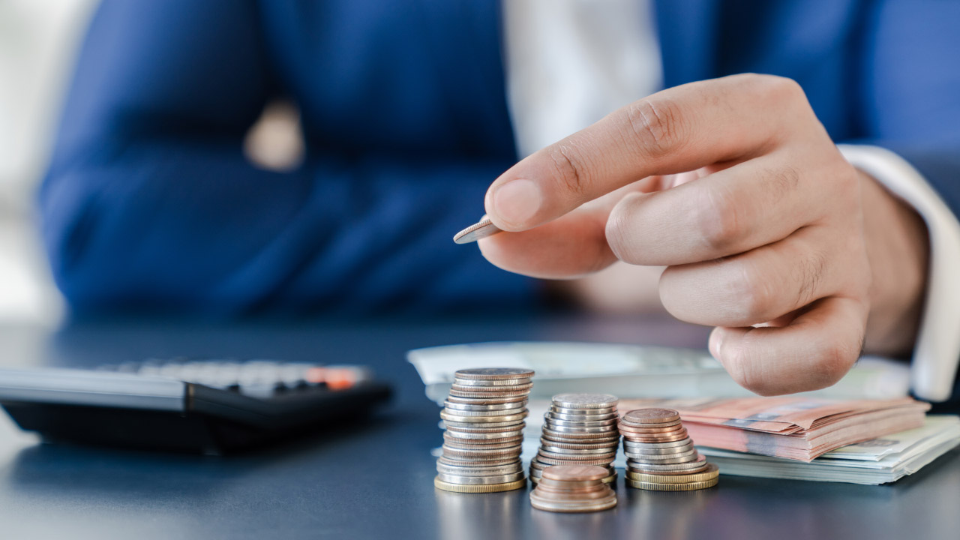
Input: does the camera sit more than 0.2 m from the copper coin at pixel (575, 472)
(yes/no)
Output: yes
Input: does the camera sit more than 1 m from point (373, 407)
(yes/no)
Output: no
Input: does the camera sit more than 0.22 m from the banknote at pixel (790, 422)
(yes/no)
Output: yes
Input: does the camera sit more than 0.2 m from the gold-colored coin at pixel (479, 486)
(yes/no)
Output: yes
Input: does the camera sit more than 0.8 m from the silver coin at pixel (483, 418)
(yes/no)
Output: no
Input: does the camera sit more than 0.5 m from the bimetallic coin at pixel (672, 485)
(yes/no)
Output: no
